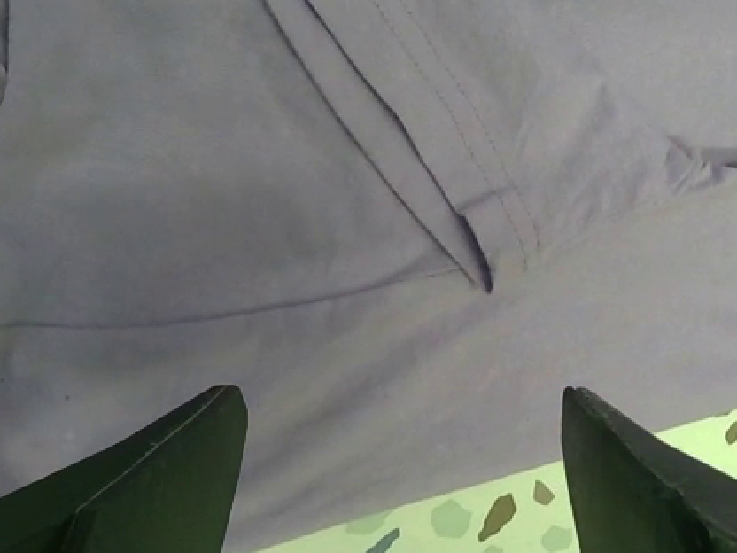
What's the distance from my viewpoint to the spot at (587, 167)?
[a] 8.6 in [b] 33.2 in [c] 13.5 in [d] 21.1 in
a
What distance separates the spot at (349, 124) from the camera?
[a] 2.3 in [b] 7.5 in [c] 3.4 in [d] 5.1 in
b
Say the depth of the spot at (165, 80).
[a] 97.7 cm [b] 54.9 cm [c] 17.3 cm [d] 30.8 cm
c
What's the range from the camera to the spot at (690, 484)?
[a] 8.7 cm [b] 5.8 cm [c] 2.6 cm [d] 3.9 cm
a
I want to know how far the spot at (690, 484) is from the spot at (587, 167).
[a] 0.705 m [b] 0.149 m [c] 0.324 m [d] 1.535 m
b
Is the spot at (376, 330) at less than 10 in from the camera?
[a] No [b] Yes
b
